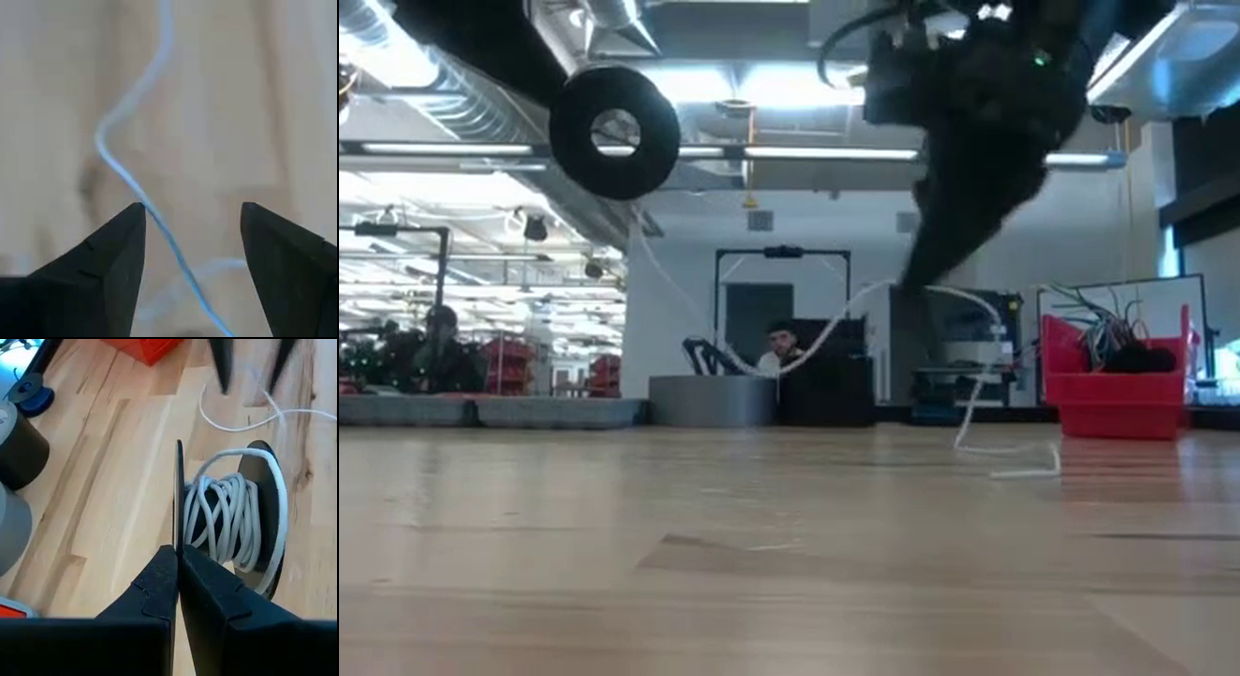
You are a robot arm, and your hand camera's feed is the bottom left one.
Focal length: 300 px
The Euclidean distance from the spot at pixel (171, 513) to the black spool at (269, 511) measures 21.7 cm.
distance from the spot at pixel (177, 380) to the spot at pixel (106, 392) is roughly 11.5 cm
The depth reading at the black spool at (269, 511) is 12.8 cm.
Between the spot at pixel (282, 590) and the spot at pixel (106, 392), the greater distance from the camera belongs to the spot at pixel (106, 392).
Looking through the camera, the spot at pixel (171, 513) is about 34.2 cm away.
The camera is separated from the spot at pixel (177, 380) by 44.1 cm.
